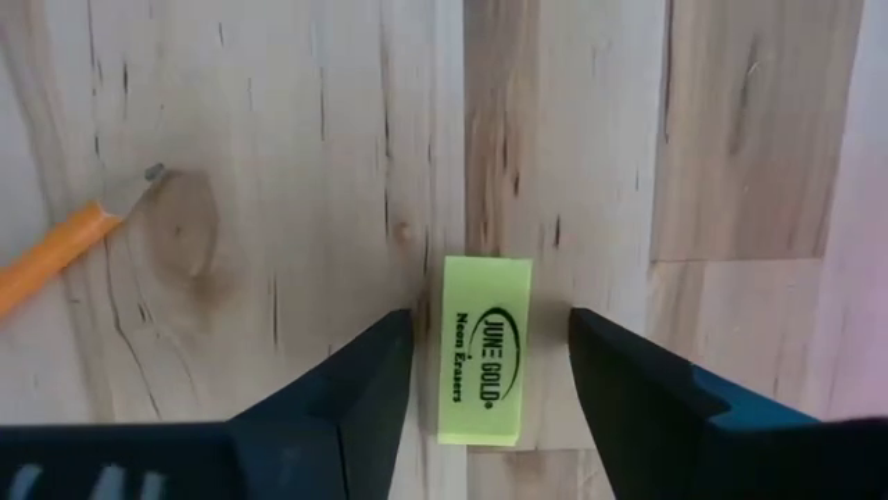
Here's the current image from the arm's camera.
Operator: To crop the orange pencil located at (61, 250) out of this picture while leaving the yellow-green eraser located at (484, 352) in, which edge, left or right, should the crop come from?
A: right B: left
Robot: B
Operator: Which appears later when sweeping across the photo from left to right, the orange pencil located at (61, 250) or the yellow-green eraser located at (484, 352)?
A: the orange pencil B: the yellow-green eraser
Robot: B
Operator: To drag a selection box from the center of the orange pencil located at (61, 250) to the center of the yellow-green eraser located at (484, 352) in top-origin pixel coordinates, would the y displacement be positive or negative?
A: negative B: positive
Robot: B
